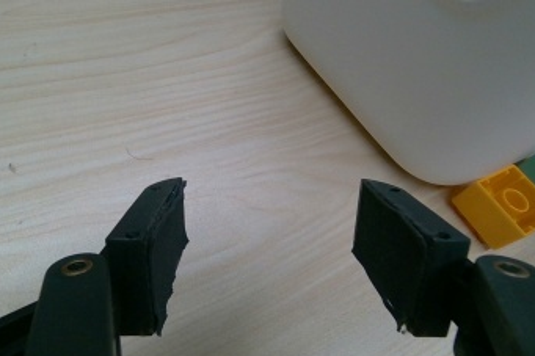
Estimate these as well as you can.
> Would you mind estimating how wide the yellow plastic brick is? Reply in plain English.
The physical width of the yellow plastic brick comes out to 1.4 inches.
> Need depth of the yellow plastic brick from the camera. Reply in plain English.
In this image, the depth of the yellow plastic brick is roughly 6.5 inches.
